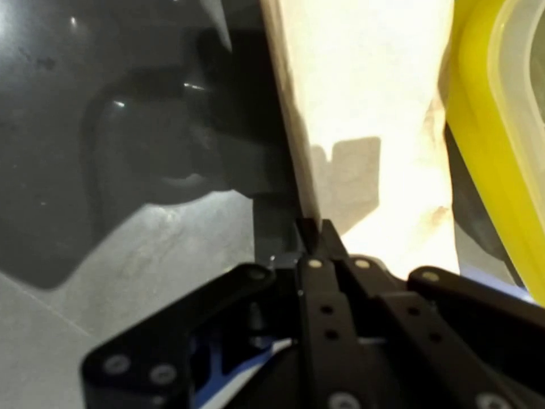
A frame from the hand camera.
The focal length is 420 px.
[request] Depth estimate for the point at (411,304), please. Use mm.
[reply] 103 millimetres
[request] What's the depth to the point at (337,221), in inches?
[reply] 7.3 inches
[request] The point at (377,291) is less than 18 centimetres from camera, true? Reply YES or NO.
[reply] YES
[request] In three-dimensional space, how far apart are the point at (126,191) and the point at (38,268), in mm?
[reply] 58 millimetres
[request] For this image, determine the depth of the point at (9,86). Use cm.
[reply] 17.0 centimetres
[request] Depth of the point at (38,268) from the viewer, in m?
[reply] 0.199 metres
